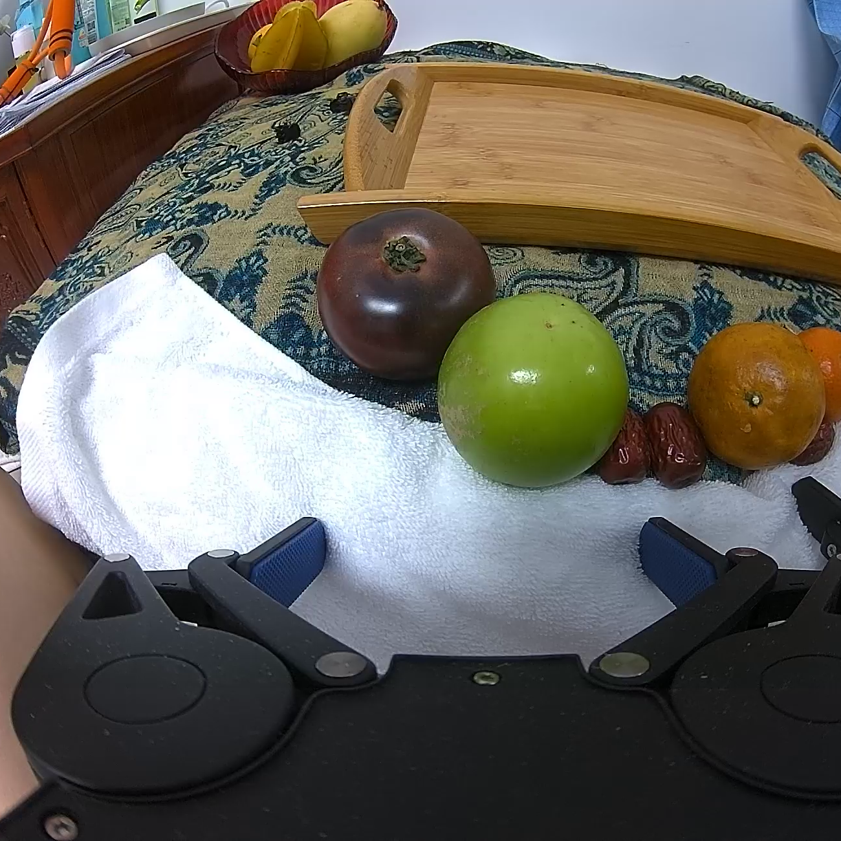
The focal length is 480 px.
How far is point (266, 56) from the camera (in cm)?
37.1
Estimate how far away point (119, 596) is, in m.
0.071
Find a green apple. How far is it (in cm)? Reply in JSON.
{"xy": [532, 390], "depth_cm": 12.7}
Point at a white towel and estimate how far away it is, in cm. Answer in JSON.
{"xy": [229, 415], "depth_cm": 15.2}
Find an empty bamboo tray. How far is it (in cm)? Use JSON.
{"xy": [592, 156], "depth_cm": 26.7}
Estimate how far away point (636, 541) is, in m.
0.147
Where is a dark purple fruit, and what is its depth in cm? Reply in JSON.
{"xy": [405, 293], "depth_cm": 15.2}
